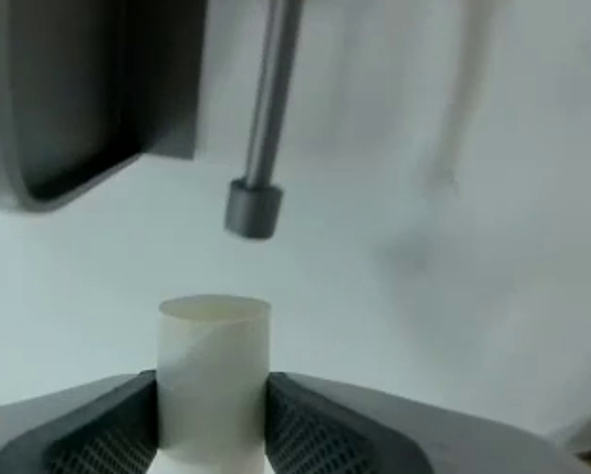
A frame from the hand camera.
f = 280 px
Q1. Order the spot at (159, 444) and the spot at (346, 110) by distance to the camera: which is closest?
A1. the spot at (159, 444)

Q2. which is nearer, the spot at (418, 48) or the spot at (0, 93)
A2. the spot at (0, 93)

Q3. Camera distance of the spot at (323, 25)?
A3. approx. 12.5 centimetres

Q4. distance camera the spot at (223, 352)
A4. approx. 8.7 centimetres

